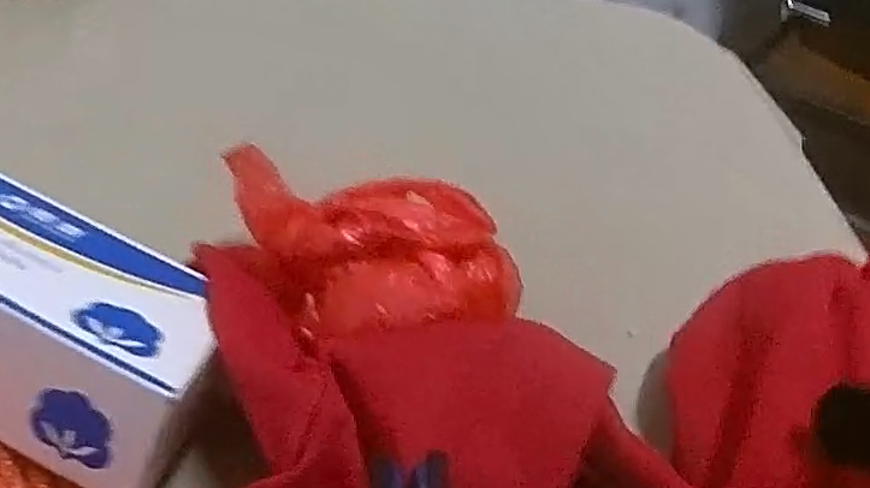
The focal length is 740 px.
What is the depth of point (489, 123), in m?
0.293
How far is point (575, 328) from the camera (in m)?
0.212
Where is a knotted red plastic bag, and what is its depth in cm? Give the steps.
Position in the image: (395, 250)
Endpoints: (258, 248), (489, 215)
Span in pixels = sqrt((489 - 258)**2 + (248 - 215)**2) = 233 px
Actual span ~ 5.9 cm
Distance = focal length * actual span / span in pixels = 740 * 5.9 / 233 = 18.7 cm
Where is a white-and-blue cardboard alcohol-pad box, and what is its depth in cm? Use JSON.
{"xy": [15, 309], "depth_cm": 12.0}
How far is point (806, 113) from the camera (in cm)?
151.5
